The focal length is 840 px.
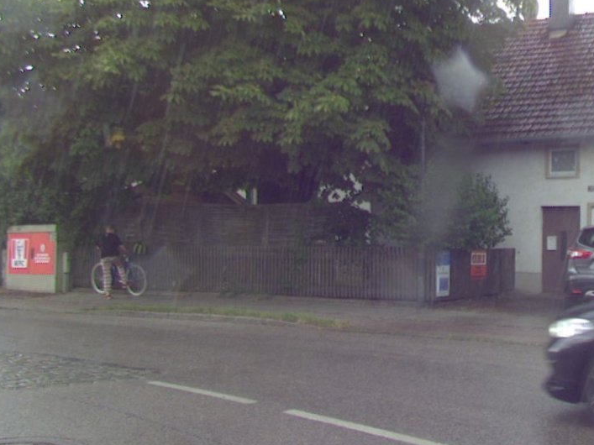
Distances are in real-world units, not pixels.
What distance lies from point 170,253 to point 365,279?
17.4ft

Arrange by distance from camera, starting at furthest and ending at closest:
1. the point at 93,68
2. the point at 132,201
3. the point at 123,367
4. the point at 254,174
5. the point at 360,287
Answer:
1. the point at 132,201
2. the point at 254,174
3. the point at 360,287
4. the point at 93,68
5. the point at 123,367

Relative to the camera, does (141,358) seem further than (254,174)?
No

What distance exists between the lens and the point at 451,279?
1605 centimetres

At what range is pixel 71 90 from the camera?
1649 cm

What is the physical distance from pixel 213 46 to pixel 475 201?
5.80 meters

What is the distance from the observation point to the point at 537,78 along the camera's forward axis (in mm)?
21134

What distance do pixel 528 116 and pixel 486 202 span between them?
13.9 ft

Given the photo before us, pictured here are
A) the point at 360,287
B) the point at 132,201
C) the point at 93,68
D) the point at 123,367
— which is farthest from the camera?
the point at 132,201

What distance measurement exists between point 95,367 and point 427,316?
6272mm

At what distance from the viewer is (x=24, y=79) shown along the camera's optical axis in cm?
1686

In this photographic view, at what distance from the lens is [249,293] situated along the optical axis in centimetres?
1810

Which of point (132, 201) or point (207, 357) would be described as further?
point (132, 201)

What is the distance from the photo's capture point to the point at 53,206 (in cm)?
2171

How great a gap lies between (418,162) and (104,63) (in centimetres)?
659

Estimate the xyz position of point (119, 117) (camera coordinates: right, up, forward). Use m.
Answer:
(-3.19, 1.90, 16.55)

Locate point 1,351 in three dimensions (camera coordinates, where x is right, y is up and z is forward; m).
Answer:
(-3.74, -1.63, 11.89)

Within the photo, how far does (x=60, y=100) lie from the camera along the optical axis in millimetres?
16999

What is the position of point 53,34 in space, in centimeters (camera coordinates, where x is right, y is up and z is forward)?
(-428, 333, 1634)

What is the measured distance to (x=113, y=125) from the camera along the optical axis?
55.6ft

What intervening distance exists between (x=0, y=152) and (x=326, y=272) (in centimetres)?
727

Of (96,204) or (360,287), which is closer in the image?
(360,287)

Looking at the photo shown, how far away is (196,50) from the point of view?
15.7 m
